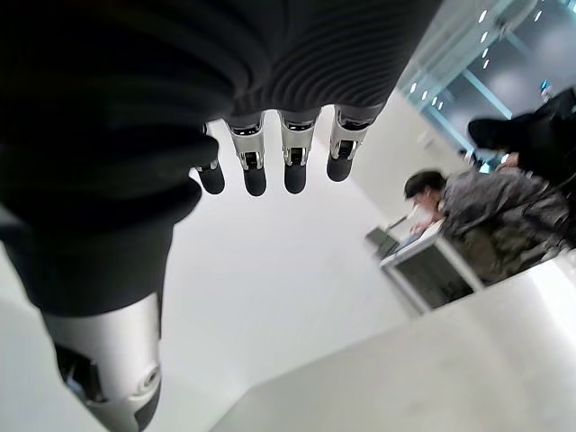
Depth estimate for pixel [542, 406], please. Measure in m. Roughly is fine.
0.24
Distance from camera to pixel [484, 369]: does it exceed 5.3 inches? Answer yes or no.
Yes.
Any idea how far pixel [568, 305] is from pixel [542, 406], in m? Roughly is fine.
0.16
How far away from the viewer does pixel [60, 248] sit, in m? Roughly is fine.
0.05
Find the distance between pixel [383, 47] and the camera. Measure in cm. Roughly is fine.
6
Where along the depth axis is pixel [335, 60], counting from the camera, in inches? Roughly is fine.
3
